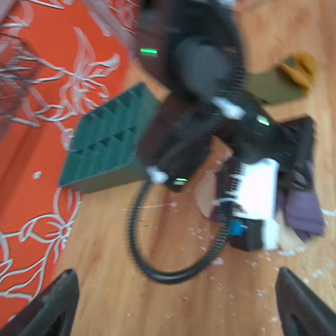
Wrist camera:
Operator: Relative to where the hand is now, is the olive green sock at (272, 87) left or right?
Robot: Right.
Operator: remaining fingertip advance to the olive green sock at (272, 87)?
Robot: 36.3 centimeters.
